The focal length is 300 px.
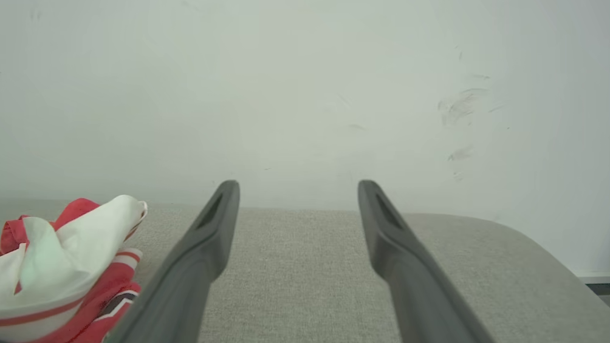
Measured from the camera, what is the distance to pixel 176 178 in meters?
0.581

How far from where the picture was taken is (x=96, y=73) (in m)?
0.498

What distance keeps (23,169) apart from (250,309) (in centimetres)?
63.0

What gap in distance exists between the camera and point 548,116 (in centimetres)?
54.6

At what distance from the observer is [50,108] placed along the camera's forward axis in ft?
1.708

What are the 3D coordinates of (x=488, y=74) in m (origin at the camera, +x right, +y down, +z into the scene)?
(0.316, -0.167, 0.514)

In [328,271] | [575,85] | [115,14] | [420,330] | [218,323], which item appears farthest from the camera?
[575,85]

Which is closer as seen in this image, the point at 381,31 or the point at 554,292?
the point at 554,292

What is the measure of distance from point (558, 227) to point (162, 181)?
0.847m

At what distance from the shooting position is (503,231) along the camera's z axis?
39.2 centimetres

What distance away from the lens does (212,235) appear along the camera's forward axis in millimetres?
84

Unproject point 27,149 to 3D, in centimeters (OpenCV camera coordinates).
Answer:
(-54.4, -4.4, 55.0)

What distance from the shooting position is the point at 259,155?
1.853 feet

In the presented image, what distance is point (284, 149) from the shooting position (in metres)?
0.561

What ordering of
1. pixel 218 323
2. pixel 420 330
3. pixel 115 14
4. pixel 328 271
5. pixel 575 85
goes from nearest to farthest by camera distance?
pixel 420 330 < pixel 218 323 < pixel 328 271 < pixel 115 14 < pixel 575 85

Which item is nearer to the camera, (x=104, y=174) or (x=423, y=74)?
(x=423, y=74)

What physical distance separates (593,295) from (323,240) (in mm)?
276

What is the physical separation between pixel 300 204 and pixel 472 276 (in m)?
0.360

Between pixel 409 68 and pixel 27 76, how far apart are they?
2.201ft

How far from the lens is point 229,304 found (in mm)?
243

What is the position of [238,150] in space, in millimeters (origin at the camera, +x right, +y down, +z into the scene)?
(-126, -41, 560)

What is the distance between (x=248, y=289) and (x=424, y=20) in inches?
18.82

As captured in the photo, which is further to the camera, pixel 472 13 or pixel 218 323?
pixel 472 13
